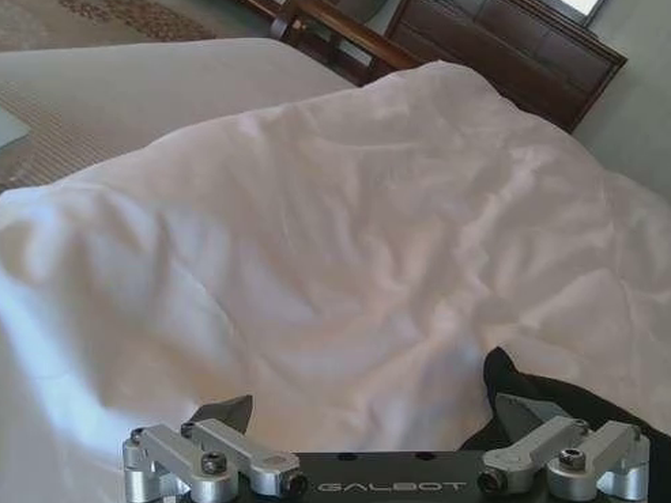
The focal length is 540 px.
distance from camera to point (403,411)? approx. 32.5 centimetres
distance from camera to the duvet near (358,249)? approx. 45.1 centimetres
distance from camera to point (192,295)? approx. 30.1 centimetres
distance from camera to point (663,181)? approx. 309.3 centimetres
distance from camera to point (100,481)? approx. 21.5 centimetres
